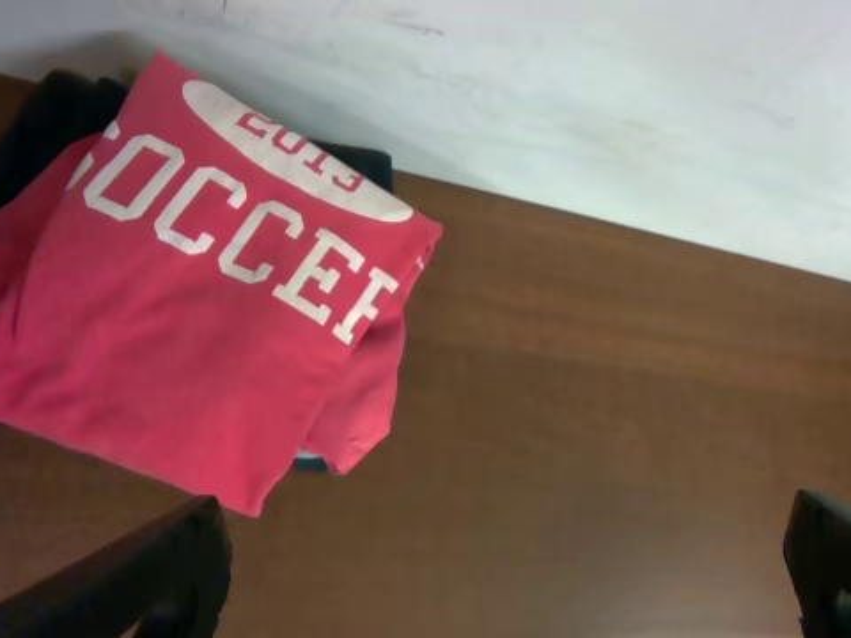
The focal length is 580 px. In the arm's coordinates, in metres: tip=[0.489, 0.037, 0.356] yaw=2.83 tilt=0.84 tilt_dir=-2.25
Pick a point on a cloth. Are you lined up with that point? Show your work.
Cloth: pixel (220, 264)
Where the gripper would land, going straight down: (322, 509)
Error right in the image ≈ -0.078 m
Error up in the image ≈ 0.128 m
Image right, in the arm's axes = (cos(yaw), sin(yaw)) = (cos(2.83), sin(2.83)) = (-0.952, 0.307)
Image up, in the arm's axes = (-sin(yaw), cos(yaw)) = (-0.307, -0.952)
Move = error right × image right + error up × image up = -0.078 × (-0.952, 0.307) + 0.128 × (-0.307, -0.952) = (0.035, -0.146) m
New position = tip + move = (0.489, 0.037) + (0.035, -0.146) = (0.524, -0.109) m
Distance to move = √(0.035² + (-0.146)²) = 0.150 m
Lined up (within 0.02 m)? 0.150 ≥ 0.02, so no
